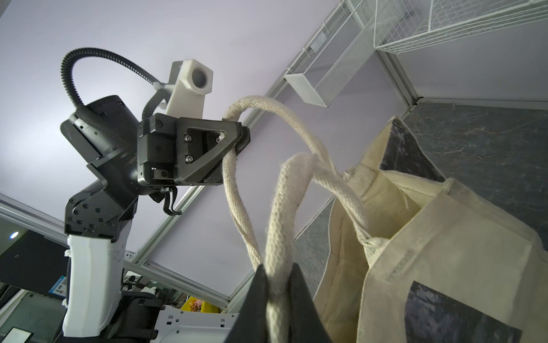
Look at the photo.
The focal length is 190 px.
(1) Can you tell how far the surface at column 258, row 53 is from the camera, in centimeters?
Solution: 54.9 centimeters.
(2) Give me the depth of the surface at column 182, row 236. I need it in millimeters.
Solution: 667 millimeters.
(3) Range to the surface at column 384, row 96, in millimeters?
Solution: 684 millimeters.
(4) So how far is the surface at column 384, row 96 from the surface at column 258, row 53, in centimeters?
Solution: 46.2 centimeters.
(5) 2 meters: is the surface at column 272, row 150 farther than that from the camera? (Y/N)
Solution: N.
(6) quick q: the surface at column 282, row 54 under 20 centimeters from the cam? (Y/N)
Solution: N.
